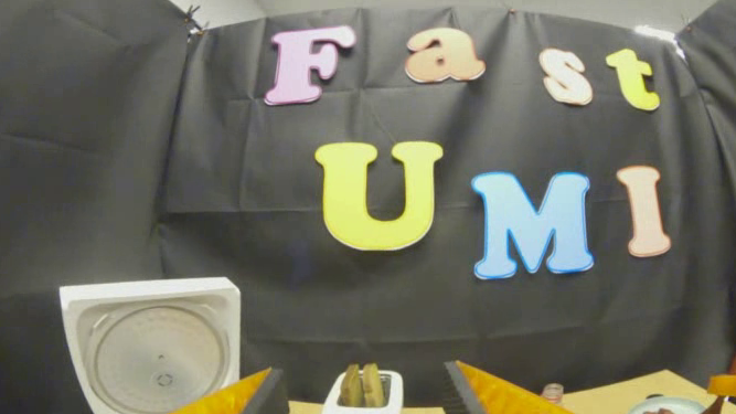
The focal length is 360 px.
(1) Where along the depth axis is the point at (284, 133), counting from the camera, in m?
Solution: Around 1.05 meters.
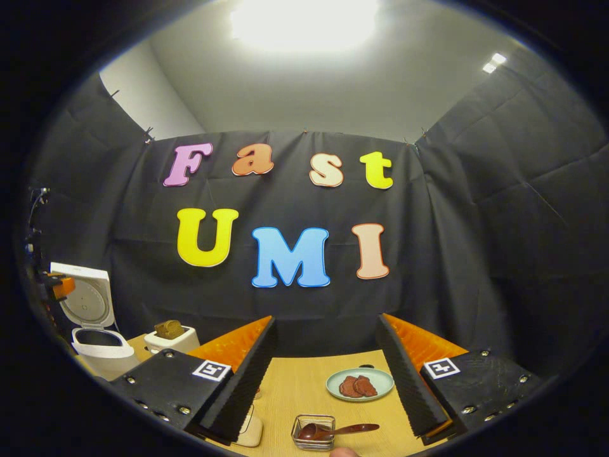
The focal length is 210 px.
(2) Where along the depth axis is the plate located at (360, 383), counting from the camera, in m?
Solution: Around 0.40 meters.
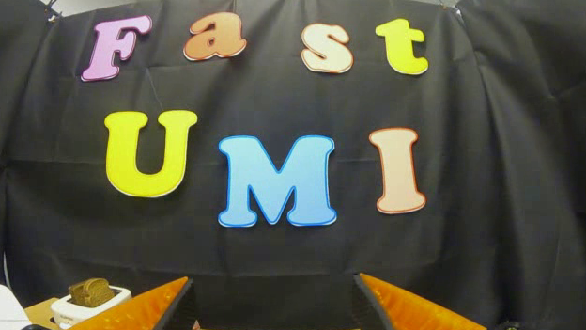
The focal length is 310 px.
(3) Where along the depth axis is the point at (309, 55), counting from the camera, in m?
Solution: Around 1.00 meters.
